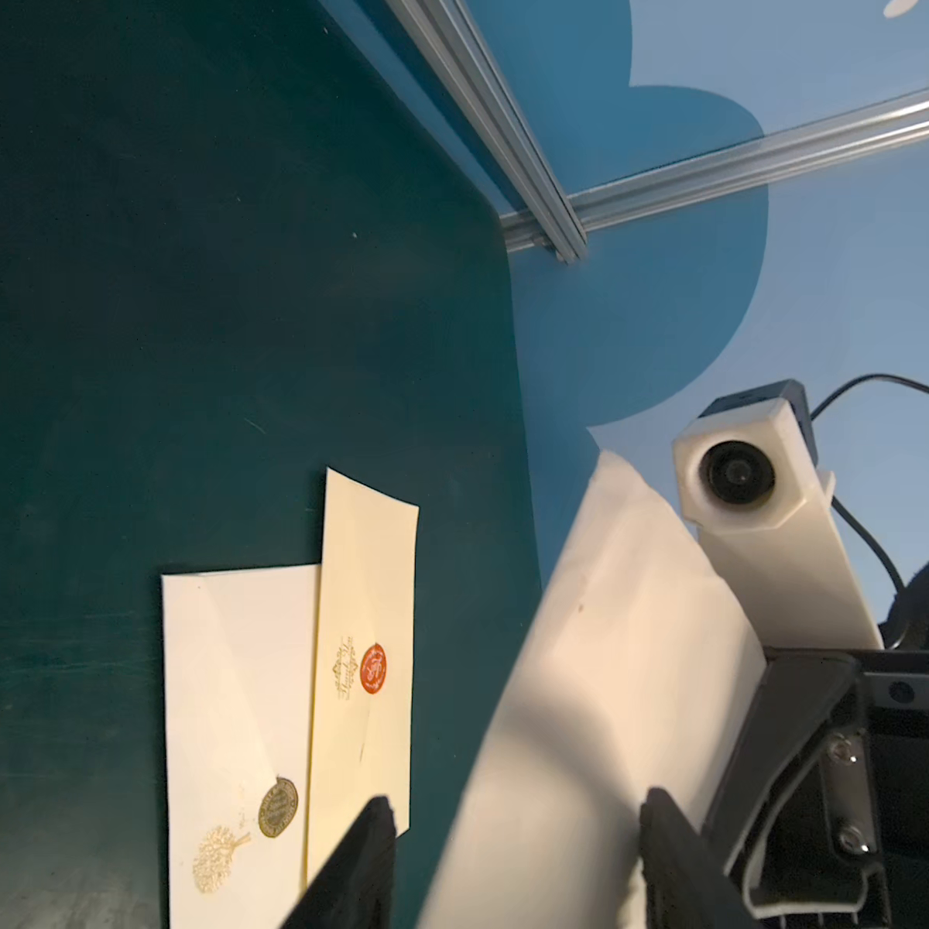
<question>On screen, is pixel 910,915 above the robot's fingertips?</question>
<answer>Nope.</answer>
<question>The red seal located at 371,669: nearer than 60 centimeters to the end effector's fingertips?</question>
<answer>Yep.</answer>
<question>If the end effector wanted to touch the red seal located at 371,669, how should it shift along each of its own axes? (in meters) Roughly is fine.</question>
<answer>left 0.10, down 0.16 and forward 0.19</answer>
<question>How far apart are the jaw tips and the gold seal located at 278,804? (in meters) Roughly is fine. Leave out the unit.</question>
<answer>0.22</answer>
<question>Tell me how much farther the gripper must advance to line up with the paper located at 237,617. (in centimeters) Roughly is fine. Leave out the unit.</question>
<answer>13</answer>
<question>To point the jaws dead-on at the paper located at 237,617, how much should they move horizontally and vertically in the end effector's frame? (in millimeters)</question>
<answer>left 133 and down 69</answer>
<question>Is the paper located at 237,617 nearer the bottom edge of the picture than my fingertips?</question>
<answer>Nope.</answer>
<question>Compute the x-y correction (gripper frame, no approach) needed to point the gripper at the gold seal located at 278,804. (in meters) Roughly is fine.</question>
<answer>left 0.12 and down 0.16</answer>
